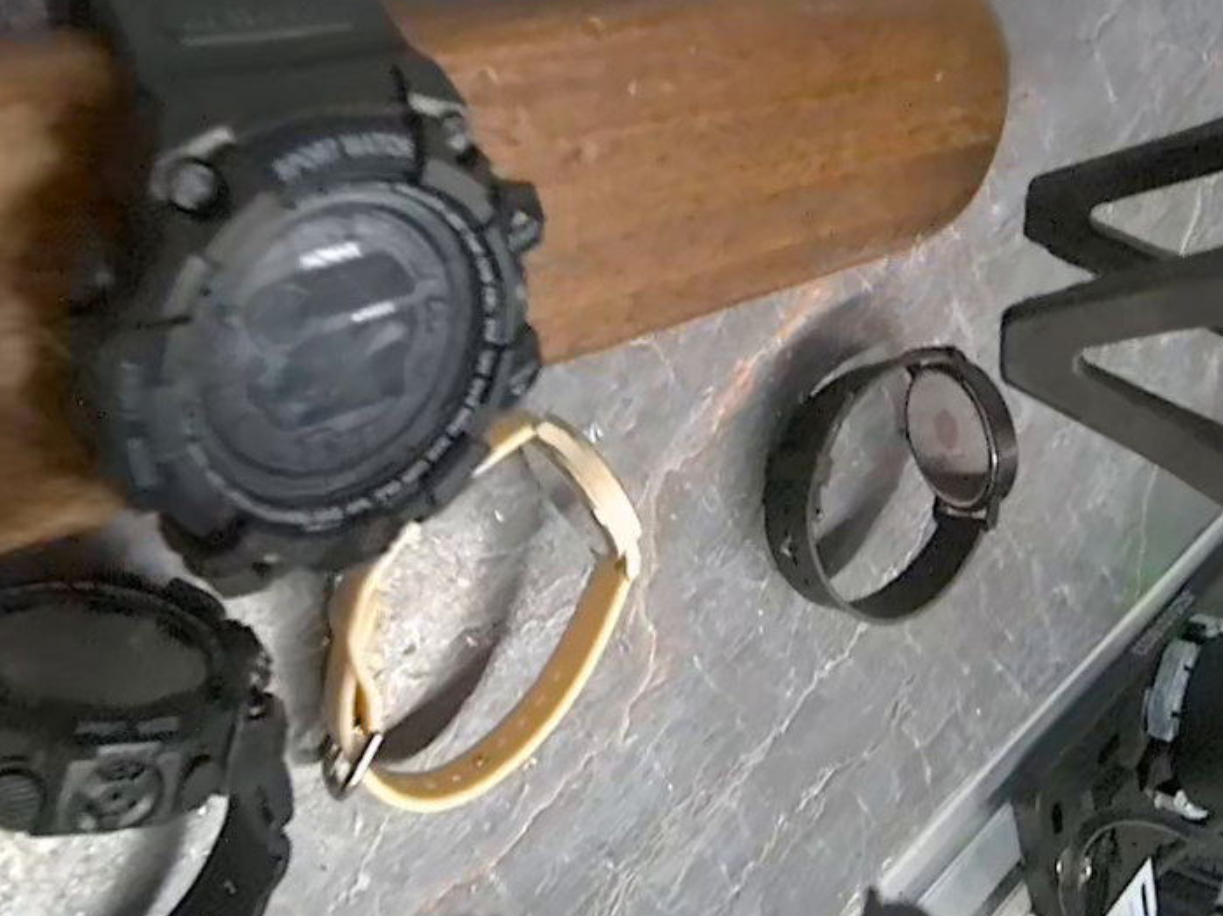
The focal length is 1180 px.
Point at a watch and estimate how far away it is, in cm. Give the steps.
Location: (302, 312)
Edges: (107, 257), (539, 232)
Size in the image = √((539 − 107)² + (257 − 232)²) = 433 px
True size ≈ 4.6 cm
Depth = focal length × true size / size in the image = 1180 × 4.6 / 433 = 12.5 cm
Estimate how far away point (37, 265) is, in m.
0.117
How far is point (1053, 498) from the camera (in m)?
0.400
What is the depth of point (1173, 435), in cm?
22.7
